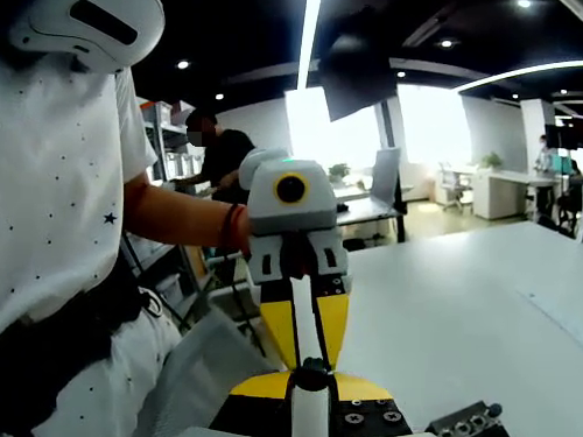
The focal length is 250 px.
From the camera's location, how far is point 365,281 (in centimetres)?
63.4

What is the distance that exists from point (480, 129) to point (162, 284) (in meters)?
6.18

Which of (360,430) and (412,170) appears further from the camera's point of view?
(412,170)

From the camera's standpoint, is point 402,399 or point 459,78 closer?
point 402,399

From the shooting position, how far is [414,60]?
3.16 m

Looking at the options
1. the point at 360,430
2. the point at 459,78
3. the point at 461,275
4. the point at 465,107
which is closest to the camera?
the point at 360,430

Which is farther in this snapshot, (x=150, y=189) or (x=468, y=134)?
(x=468, y=134)

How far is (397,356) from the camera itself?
348mm

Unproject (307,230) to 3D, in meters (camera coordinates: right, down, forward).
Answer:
(0.014, 0.011, 0.224)

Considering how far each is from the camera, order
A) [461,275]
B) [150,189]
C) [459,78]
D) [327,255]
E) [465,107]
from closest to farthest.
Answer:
[327,255] → [150,189] → [461,275] → [459,78] → [465,107]

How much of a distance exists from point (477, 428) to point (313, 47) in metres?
4.01

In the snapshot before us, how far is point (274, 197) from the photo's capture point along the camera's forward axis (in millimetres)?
207

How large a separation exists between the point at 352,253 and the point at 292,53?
352.2cm

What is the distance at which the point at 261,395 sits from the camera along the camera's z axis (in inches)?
2.87

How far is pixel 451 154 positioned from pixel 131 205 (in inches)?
216.17

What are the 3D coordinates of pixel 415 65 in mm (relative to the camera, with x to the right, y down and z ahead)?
(2100, -2827, 3393)

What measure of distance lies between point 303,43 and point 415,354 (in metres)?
3.50

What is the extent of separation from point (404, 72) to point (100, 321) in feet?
17.79

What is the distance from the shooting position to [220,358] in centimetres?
30.4

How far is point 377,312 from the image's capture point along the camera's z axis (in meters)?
0.49

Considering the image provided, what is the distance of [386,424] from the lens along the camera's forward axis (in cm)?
5.2

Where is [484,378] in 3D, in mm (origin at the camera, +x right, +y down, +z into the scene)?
(301, 236, 234)

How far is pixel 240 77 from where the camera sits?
3.52m
